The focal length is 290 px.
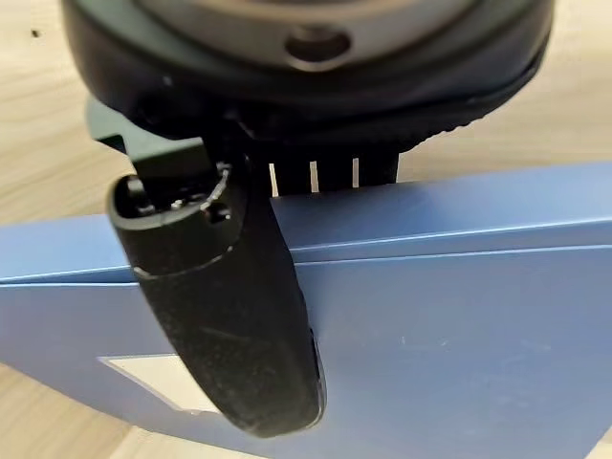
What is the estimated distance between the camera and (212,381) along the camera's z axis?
79 millimetres

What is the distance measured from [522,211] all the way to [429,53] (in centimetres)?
4.8

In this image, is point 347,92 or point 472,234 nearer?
point 347,92

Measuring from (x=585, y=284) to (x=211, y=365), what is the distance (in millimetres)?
97

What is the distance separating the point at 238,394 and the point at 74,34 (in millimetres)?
86

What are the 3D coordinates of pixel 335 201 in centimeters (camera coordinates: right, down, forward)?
(0.9, -1.1, 8.5)

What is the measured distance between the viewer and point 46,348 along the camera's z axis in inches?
5.28

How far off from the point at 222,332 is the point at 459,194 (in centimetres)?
7.1

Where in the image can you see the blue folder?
(429, 316)

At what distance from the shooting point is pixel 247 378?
0.08 meters

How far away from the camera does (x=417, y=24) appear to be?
0.04 meters

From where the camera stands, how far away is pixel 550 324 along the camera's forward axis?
0.08m

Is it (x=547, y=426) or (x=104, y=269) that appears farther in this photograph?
(x=547, y=426)

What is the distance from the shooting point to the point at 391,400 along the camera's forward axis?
12.3cm

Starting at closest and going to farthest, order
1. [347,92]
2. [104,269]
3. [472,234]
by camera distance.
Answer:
1. [347,92]
2. [472,234]
3. [104,269]

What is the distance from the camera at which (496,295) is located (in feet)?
0.25

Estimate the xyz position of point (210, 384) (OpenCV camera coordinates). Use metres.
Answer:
(-0.026, 0.040, 0.081)

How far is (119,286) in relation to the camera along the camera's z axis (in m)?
0.09
